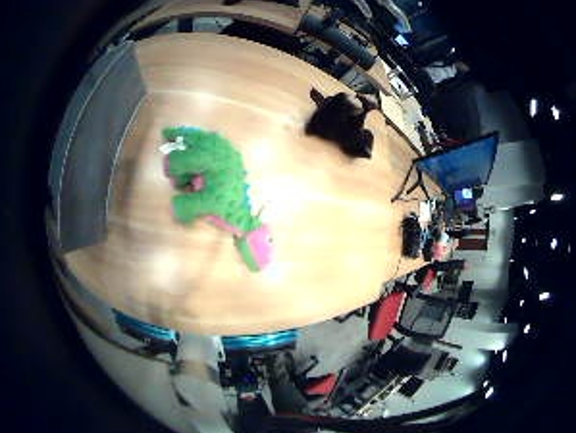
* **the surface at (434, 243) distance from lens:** 64.0 cm.
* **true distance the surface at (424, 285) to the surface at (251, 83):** 246.0 cm.
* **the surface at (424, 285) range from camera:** 129.2 cm.
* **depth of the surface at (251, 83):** 24.6 cm.
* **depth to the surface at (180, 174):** 17.2 cm.
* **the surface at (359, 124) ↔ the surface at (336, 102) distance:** 8.8 cm.
